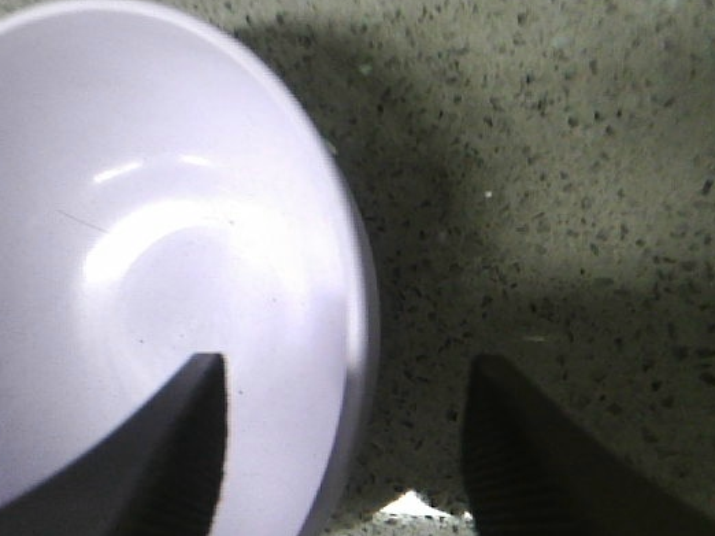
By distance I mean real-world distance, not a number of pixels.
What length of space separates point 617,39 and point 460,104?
3.7 centimetres

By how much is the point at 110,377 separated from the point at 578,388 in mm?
117

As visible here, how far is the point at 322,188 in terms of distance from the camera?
0.364ft

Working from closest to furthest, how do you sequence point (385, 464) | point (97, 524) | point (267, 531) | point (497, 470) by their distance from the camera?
point (97, 524)
point (497, 470)
point (267, 531)
point (385, 464)

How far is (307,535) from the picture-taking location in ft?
0.369

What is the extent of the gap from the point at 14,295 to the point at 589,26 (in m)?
0.156

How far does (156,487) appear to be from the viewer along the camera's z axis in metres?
0.081

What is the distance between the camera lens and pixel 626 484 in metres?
0.080

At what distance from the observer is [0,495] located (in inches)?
6.49

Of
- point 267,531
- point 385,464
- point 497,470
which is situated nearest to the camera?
point 497,470

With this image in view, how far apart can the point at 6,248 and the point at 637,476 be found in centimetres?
15.7

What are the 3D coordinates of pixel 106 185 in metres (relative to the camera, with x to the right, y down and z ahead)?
(-0.065, -0.021, 0.177)

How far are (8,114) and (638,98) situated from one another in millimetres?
147

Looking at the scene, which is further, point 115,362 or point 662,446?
point 115,362

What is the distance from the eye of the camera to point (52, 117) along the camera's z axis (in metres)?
0.166

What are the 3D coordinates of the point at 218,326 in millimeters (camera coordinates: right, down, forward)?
(-35, 15, 174)

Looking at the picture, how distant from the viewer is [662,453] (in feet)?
0.478

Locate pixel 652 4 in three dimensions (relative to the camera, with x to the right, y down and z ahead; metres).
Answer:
(0.066, -0.059, 0.153)

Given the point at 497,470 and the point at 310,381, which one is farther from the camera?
the point at 310,381

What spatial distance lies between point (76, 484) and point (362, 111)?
0.118 metres

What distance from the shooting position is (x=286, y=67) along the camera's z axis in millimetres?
178

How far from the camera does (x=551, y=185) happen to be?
157 millimetres
